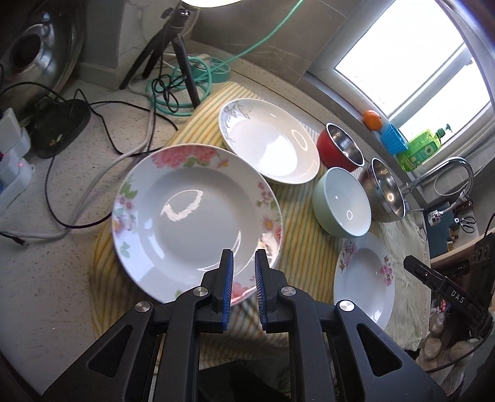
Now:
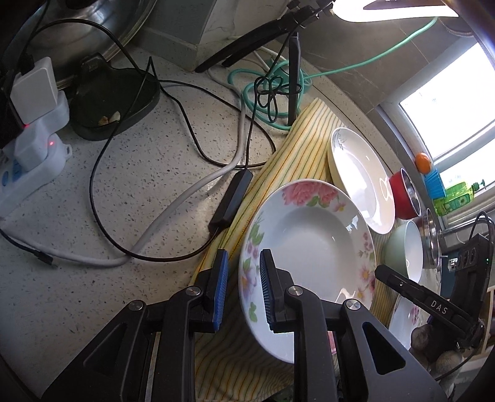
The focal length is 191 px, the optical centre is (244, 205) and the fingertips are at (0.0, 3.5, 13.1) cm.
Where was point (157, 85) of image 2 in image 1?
[87, 108]
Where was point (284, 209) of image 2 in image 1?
[158, 171]
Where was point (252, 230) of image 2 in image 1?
[123, 187]
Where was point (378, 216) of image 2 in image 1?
[297, 171]
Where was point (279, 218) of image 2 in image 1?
[154, 179]
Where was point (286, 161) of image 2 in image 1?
[177, 138]
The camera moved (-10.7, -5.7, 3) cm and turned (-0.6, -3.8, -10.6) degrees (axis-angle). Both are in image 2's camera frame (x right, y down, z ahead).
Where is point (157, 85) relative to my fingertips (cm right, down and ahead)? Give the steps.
Match in image 1: (87, 108)
Lens distortion: too large to triangulate
Estimated depth ~ 20.1 cm
Right of the camera ~ -11.7 cm
Down from the camera ~ -16.3 cm
Offset = (right, down, depth) - fingertips = (-11.7, -16.3, 20.1) - (0.0, 3.5, 13.1) = (-11.7, -19.8, 7.0) cm
Would the fingertips close on that exact spot? no
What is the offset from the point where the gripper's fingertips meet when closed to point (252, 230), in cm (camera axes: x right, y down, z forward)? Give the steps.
Match in image 1: (123, 187)
Lens distortion: too large to triangulate
Estimated depth ~ 13.4 cm
Right of the camera = (x - centre x) * depth / focal length = (252 - 244) * 13.4 / 191 = 0.6 cm
Down from the camera = (y - centre y) * depth / focal length = (230 - 205) * 13.4 / 191 = 1.8 cm
Offset = (right, down, depth) - fingertips = (0.6, 1.8, 13.4) - (0.0, 3.5, 13.1) = (0.6, -1.7, 0.3) cm
Would the fingertips close on that exact spot? maybe
